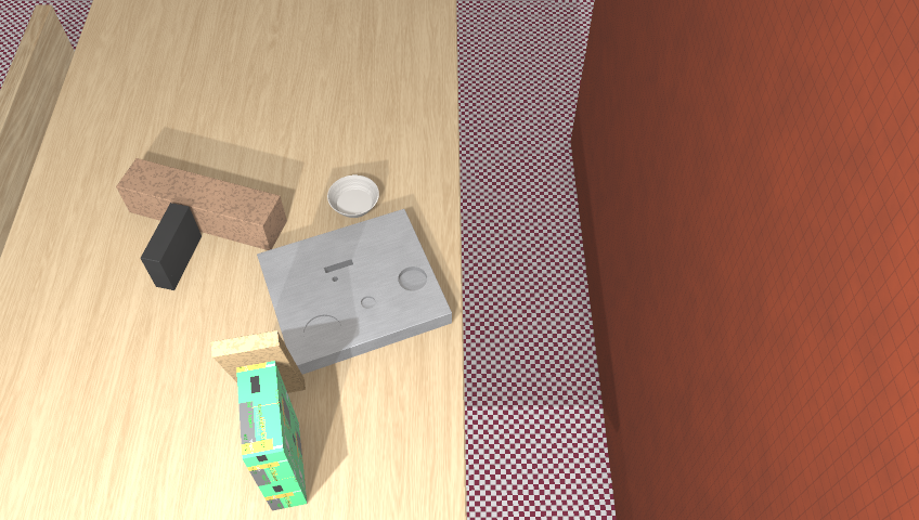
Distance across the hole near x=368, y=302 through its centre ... 2.0 cm
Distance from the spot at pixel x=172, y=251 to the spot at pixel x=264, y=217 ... 13.2 cm
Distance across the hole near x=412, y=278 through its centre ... 4.0 cm
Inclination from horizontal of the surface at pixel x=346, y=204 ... 0°
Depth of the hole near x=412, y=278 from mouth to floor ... 0.9 cm
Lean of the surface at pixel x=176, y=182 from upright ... 90°
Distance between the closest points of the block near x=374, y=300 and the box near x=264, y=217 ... 1.8 cm
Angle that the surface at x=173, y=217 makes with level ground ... 0°
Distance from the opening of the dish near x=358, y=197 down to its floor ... 2.0 cm
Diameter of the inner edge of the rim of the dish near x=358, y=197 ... 7.3 cm
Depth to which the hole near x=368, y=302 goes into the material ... 0.4 cm
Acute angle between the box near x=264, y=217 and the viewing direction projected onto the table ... 73°
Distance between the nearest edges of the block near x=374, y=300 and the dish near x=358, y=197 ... 1.7 cm
